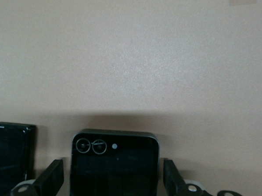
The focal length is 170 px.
Which way is the long black phone @ (6, 157) from the fingertips, left or right, and how far?
[1] 8.9 centimetres to the right
[2] 8.9 centimetres to the left
[2] 8.9 centimetres to the left
In its own camera frame, must the tool tip rise or drop to point straight at the long black phone @ (6, 157)?
[1] up
[2] down
[1] up
How distant is the small black phone @ (114, 168) from the gripper fingertips?
[1] 2.5 centimetres
[2] 4.8 centimetres
[1] 2.5 centimetres
